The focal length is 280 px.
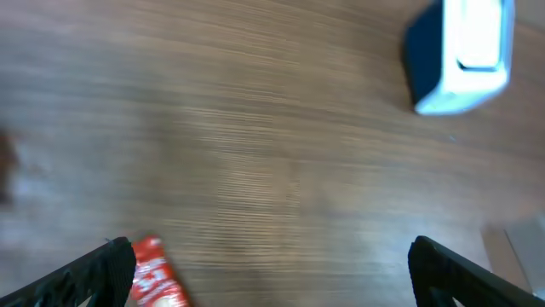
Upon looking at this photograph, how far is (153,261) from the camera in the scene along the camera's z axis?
0.215 m

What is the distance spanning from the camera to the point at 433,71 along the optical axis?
0.975ft

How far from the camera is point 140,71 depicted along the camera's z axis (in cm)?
25.5

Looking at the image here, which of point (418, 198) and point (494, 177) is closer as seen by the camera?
point (418, 198)

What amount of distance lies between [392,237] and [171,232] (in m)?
0.218

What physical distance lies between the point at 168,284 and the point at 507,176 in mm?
417

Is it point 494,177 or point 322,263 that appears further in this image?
point 494,177

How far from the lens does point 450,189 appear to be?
324 mm

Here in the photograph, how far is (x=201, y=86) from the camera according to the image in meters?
0.268

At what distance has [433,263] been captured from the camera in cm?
8.2

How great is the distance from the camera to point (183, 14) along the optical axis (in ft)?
0.920

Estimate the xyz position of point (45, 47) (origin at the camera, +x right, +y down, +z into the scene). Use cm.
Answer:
(-19.8, -9.3, 23.7)

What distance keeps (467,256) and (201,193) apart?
30.1cm

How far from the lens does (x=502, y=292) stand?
6.0cm

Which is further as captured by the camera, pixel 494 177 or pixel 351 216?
pixel 494 177

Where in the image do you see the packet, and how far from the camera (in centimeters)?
(153, 277), 21.1 centimeters

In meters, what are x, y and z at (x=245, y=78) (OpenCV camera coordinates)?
(-0.029, -0.078, 0.284)

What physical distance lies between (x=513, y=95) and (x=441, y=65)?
0.678ft
